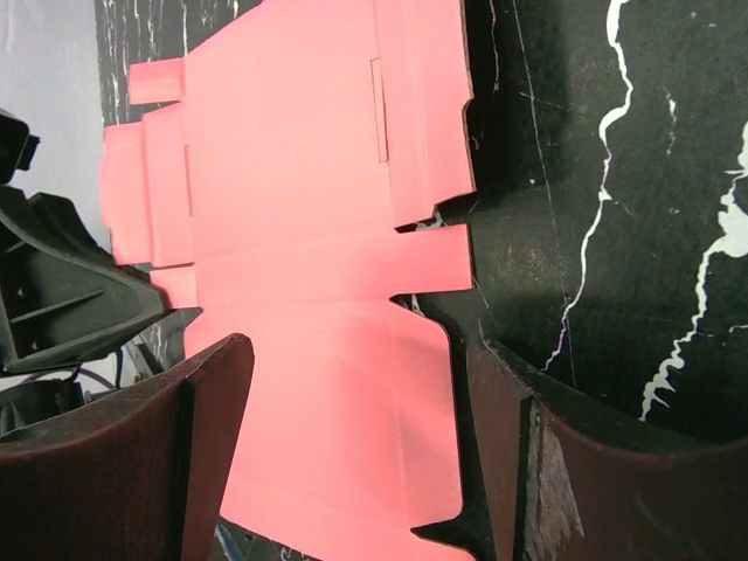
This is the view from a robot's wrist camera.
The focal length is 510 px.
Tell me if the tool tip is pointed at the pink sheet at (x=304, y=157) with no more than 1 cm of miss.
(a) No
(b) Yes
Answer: a
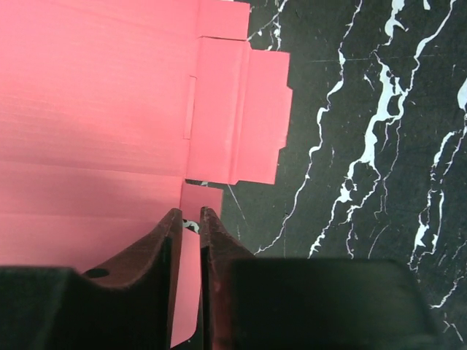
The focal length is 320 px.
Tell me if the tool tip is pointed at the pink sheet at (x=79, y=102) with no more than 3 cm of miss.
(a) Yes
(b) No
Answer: b
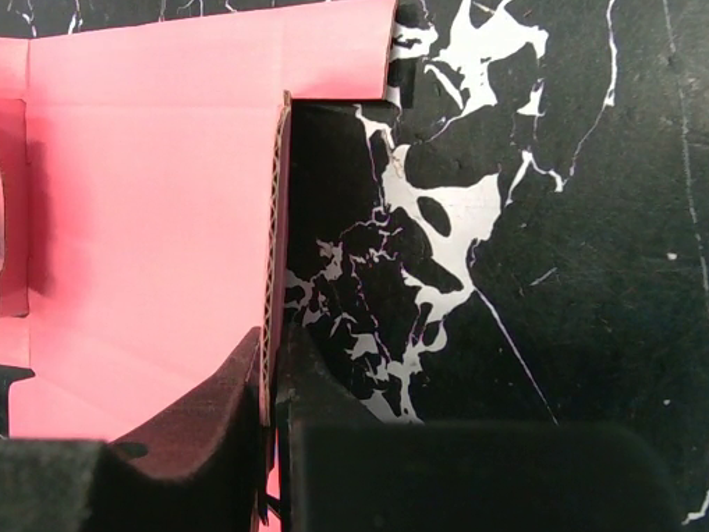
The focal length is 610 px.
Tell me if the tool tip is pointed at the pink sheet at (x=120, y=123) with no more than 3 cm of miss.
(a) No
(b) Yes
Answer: a
